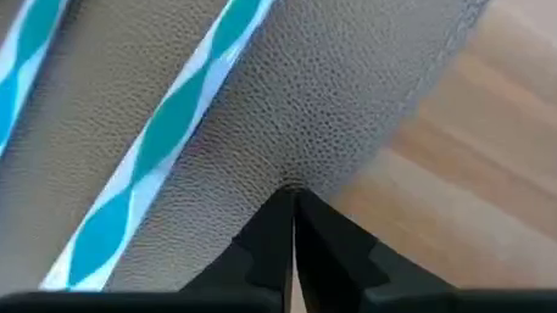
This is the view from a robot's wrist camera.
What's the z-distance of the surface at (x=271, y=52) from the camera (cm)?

approximately 10.1 cm

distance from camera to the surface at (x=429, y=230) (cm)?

approximately 12.1 cm

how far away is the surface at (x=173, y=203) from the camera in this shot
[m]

approximately 0.110 m

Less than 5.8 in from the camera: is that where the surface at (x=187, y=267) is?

yes

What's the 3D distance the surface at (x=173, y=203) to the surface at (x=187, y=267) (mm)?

approximately 20 mm

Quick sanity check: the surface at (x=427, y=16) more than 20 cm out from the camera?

no

